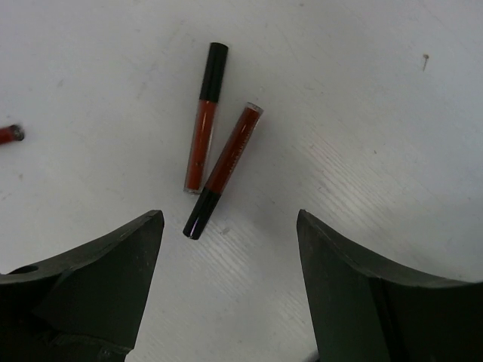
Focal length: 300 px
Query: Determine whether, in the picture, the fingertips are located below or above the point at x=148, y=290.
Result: Above
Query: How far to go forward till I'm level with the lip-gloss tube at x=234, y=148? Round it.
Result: 7 cm
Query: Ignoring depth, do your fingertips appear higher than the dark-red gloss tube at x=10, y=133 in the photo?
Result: No
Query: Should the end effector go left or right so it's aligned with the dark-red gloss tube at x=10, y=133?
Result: Left
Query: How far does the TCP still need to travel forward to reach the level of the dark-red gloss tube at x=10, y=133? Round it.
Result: 9 cm
